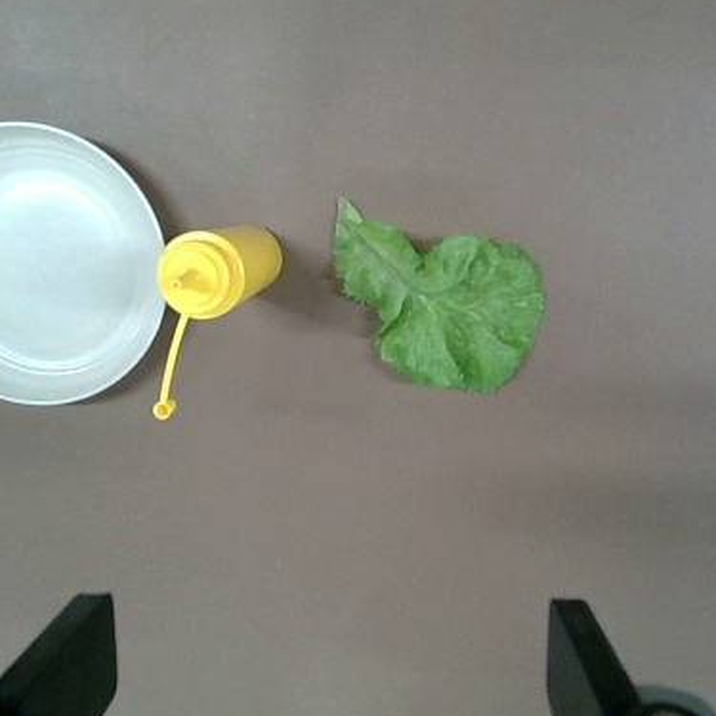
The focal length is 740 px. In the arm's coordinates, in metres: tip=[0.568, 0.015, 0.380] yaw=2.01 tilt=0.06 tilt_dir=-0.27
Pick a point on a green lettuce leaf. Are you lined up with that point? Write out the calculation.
Green lettuce leaf: pixel (443, 312)
Spot straight below the gripper: (387, 347)
Offset right in the picture ≈ 0.040 m
Offset up in the picture ≈ 0.024 m
Picture right, in the arm's axes = (cos(yaw), sin(yaw)) = (cos(2.01), sin(2.01)) = (-0.425, 0.905)
Picture up, in the arm's axes = (-sin(yaw), cos(yaw)) = (-0.905, -0.425)
Move = offset right × picture right + offset up × picture up = 0.040 × (-0.425, 0.905) + 0.024 × (-0.905, -0.425) = (-0.039, 0.026) m
Target = tip + move = (0.568, 0.015) + (-0.039, 0.026) = (0.529, 0.041) m
Distance to move = √((-0.039)² + 0.026²) = 0.047 m
Lined up (within 0.02 m)? 0.047 ≥ 0.02, so no
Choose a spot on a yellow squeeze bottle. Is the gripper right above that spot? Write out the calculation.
Yellow squeeze bottle: pixel (220, 268)
Spot straight below the gripper: (387, 347)
Offset right in the picture ≈ -0.083 m
Offset up in the picture ≈ 0.064 m
Picture right, in the arm's axes = (cos(yaw), sin(yaw)) = (cos(2.01), sin(2.01)) = (-0.425, 0.905)
Picture up, in the arm's axes = (-sin(yaw), cos(yaw)) = (-0.905, -0.425)
Move = offset right × picture right + offset up × picture up = -0.083 × (-0.425, 0.905) + 0.064 × (-0.905, -0.425) = (-0.023, -0.102) m
Target = tip + move = (0.568, 0.015) + (-0.023, -0.102) = (0.545, -0.087) m
Distance to move = √((-0.023)² + (-0.102)²) = 0.105 m
Lined up (within 0.02 m)? 0.105 ≥ 0.02, so no
